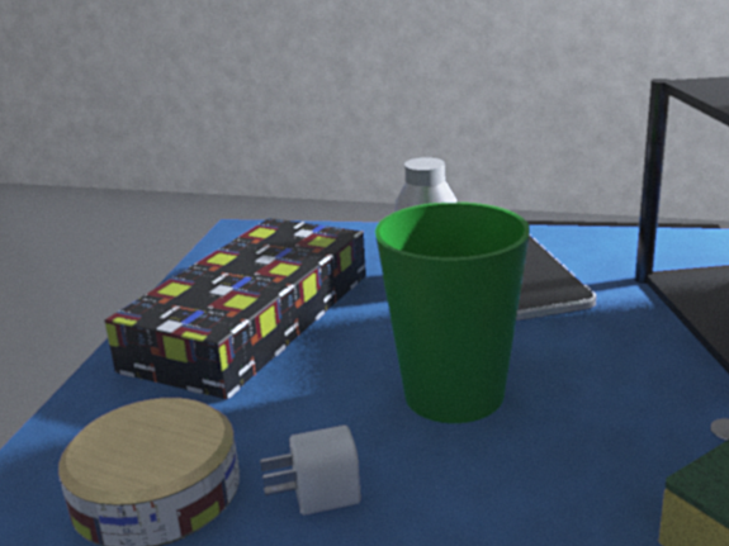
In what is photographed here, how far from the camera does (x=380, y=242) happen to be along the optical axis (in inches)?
17.69

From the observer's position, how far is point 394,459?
1.494 feet

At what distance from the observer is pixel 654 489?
41.8 cm

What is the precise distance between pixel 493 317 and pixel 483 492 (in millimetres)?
92

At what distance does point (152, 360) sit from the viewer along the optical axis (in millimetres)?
536

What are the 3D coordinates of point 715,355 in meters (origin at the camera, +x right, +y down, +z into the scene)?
(0.230, 0.054, 0.524)

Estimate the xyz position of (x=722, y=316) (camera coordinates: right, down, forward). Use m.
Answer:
(0.251, 0.030, 0.563)

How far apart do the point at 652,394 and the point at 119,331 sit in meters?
0.337

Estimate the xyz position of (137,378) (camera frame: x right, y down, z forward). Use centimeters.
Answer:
(-14.8, 6.9, 55.1)

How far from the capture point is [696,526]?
35.7 cm

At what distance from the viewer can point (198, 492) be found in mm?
403

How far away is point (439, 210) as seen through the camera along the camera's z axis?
0.501 m

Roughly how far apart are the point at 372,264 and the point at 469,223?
0.670ft

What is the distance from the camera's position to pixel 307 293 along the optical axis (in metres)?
0.589

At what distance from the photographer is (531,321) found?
0.588m
